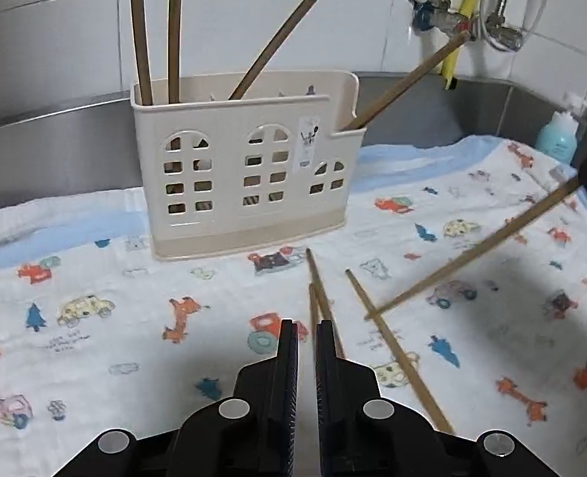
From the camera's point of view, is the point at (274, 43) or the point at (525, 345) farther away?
The point at (525, 345)
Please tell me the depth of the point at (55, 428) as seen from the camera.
0.196 metres
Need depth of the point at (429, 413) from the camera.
0.234 metres
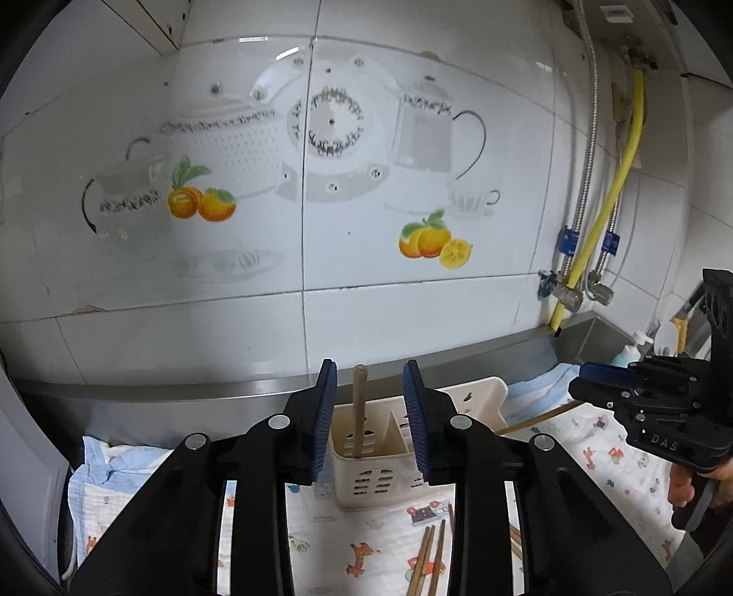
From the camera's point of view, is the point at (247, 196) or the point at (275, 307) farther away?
The point at (275, 307)
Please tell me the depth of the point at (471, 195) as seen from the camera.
0.292 metres
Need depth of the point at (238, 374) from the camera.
0.295 metres
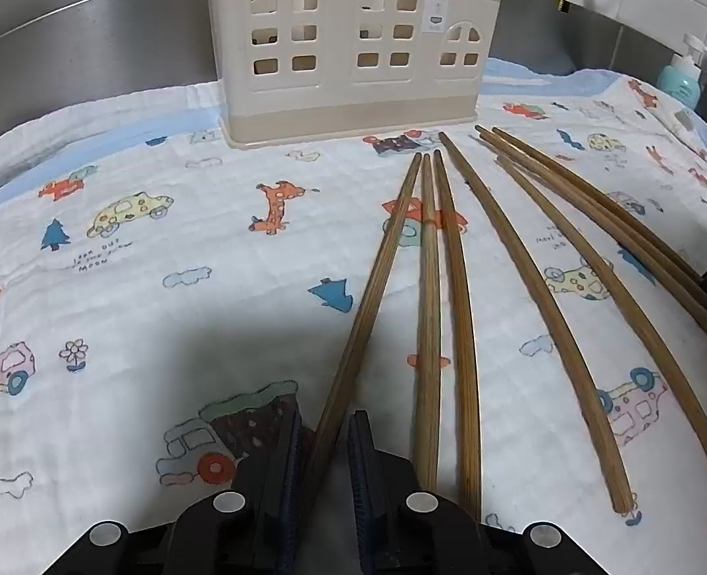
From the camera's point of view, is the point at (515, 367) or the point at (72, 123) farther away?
The point at (72, 123)
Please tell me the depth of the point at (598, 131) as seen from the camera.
0.325 metres
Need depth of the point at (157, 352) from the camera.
0.137 metres
